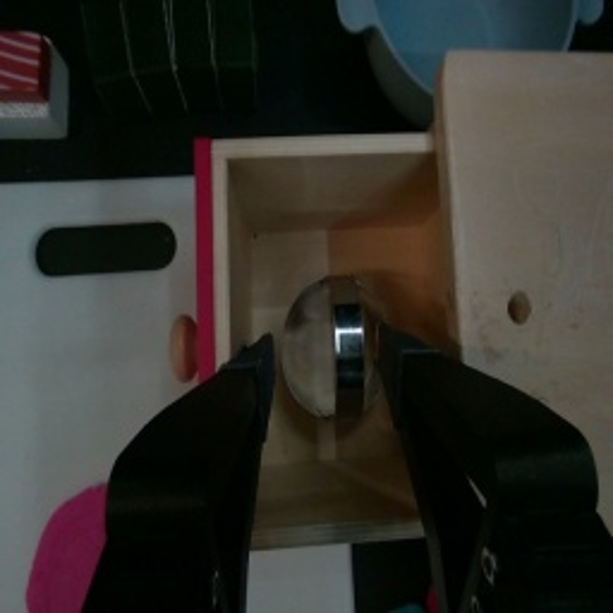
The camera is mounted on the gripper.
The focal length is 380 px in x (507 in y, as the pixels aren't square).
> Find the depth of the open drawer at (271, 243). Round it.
22 cm
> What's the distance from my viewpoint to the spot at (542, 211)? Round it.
13 cm
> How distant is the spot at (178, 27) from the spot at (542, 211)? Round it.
19 cm
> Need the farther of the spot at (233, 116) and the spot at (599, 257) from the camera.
The spot at (233, 116)
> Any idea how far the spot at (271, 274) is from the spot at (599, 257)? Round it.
15 cm
